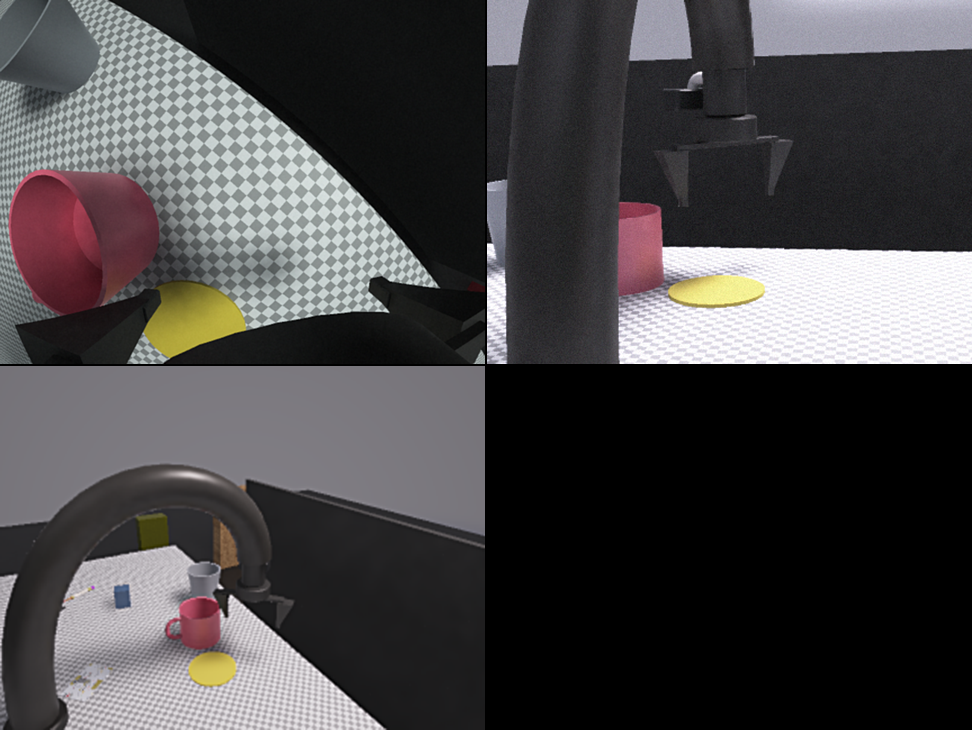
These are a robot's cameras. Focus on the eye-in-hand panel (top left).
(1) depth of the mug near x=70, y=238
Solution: 0.162 m.
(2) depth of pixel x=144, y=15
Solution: 1.046 m.
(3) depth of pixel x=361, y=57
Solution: 0.424 m.
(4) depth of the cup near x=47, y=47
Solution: 0.102 m.
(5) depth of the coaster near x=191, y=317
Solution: 0.170 m.
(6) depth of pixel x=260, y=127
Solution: 0.172 m.
